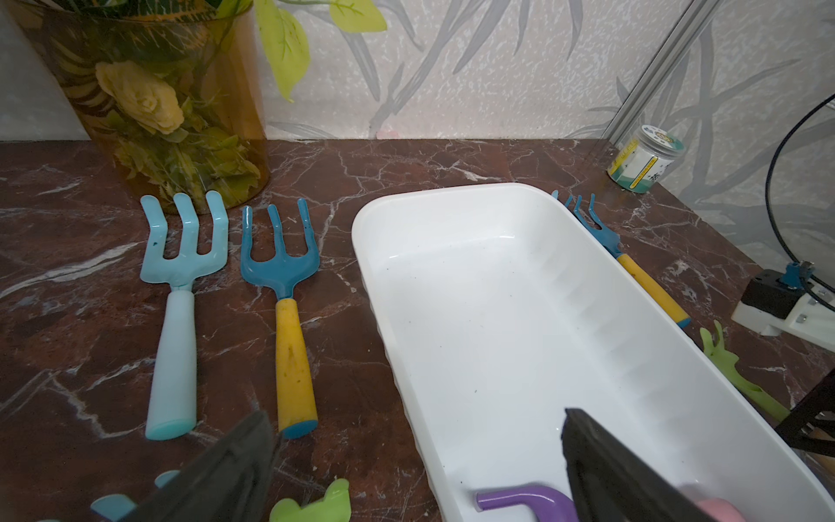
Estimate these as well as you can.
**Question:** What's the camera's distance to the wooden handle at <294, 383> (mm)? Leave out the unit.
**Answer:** 209

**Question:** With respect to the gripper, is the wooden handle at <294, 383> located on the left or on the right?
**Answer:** left

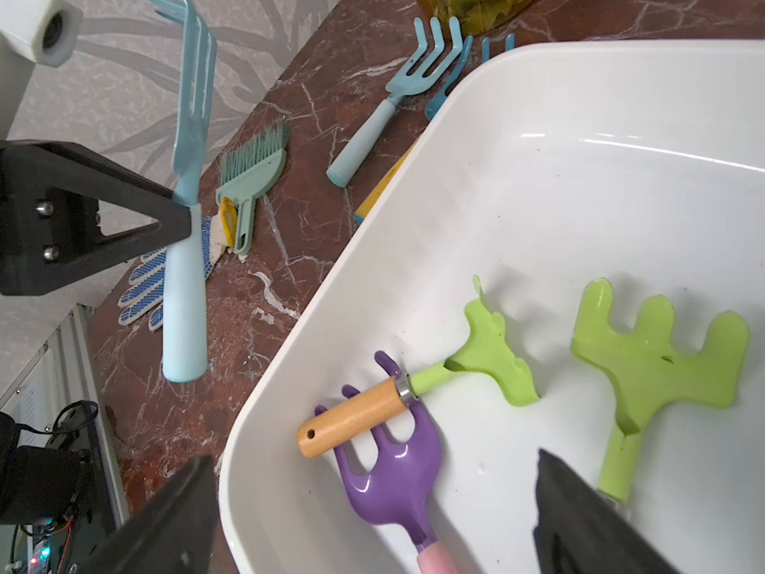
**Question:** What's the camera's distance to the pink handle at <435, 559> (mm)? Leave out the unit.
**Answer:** 204

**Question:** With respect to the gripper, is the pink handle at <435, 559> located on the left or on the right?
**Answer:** right

